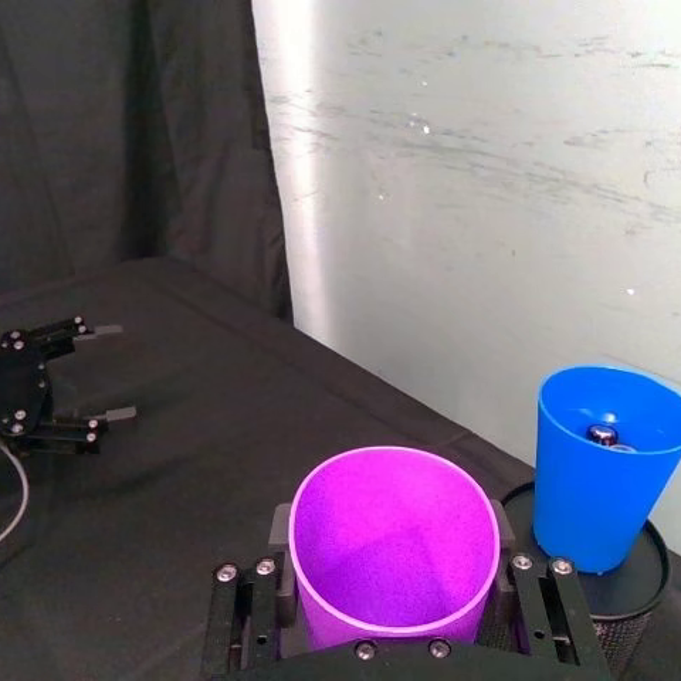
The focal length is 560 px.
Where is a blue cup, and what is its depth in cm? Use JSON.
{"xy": [598, 493], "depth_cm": 22.7}
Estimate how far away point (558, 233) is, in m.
0.685
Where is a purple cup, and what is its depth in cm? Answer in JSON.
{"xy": [393, 531], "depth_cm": 17.3}
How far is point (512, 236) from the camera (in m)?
0.734
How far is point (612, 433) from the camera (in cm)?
26.9
